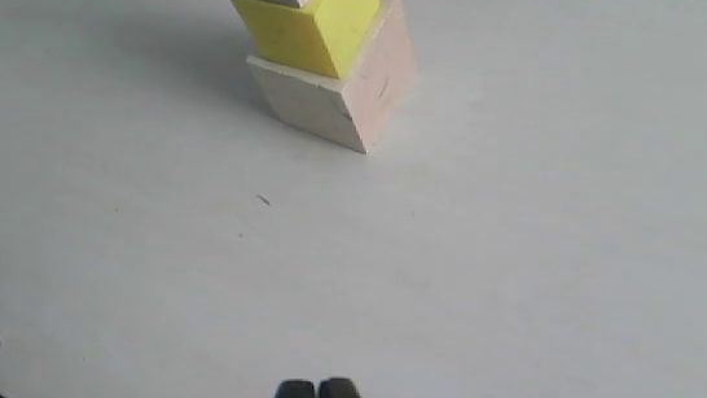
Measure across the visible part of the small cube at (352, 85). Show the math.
Real size ≈ 10.8 cm
Endpoints: (277, 116), (413, 61)
Size in the image = √((413 - 277)² + (116 - 61)²) = 147 px
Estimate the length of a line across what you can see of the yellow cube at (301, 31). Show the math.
Real size ≈ 8.1 cm
Endpoints: (257, 45), (378, 7)
Size in the image = √((378 - 257)² + (45 - 7)²) = 127 px
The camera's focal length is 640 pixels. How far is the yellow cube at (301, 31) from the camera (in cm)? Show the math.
Distance = focal length × real size / size in the image = 640 × 8.1 / 127 = 40.8 cm
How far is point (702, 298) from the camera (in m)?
0.371
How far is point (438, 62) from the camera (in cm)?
48.4
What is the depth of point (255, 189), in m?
0.492
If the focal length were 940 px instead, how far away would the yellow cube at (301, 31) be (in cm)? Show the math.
Distance = focal length × real size / size in the image = 940 × 8.1 / 127 = 60.0 cm
